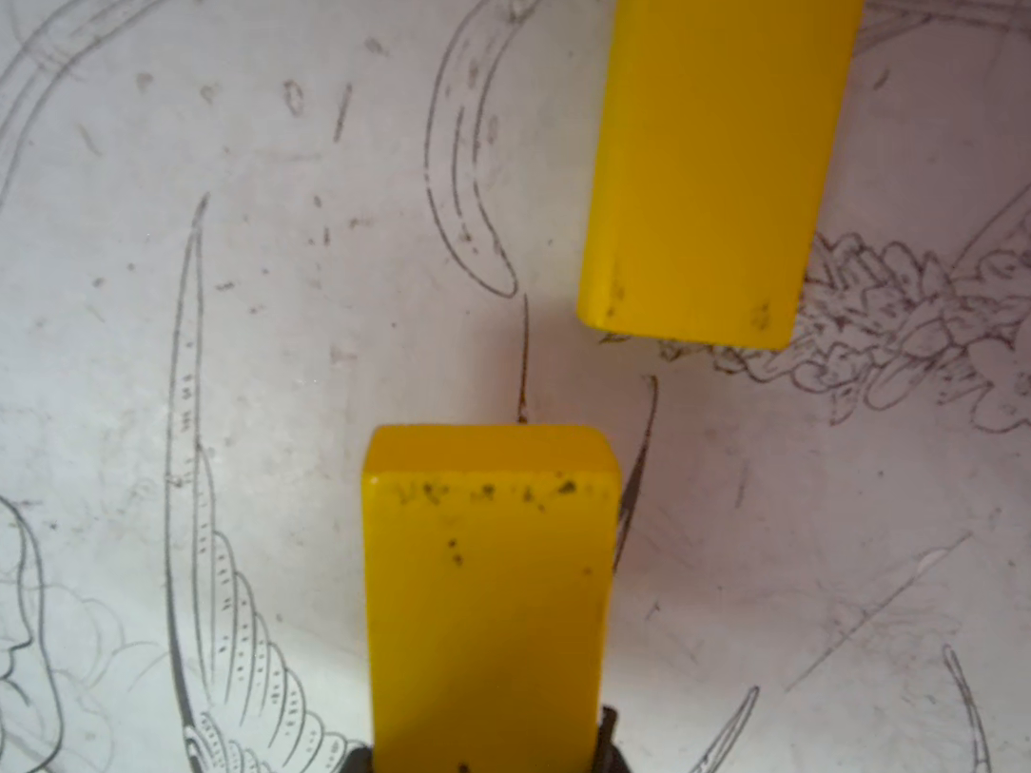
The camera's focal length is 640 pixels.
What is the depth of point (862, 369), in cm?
10.9
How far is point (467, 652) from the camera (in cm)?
8.0
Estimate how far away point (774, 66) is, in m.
0.084
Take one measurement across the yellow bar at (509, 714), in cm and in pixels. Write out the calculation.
Real span ≈ 2.9 cm
Endpoints: (373, 714), (596, 714)
Span in the image = 596 - 373 = 223 px
